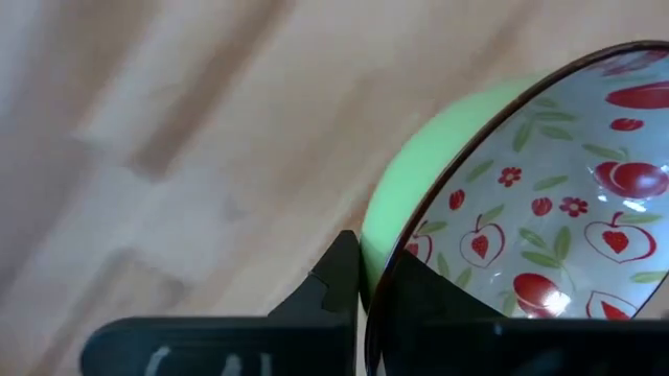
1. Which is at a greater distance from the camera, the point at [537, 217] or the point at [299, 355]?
point at [537, 217]
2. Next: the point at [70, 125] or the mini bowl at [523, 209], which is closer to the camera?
mini bowl at [523, 209]
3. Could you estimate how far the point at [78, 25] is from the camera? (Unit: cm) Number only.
15.3
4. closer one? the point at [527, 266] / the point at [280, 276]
point at [527, 266]
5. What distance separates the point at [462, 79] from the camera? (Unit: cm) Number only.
18.0
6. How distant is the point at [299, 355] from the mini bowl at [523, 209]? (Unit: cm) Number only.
12.2
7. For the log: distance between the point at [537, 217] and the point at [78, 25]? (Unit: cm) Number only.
21.6
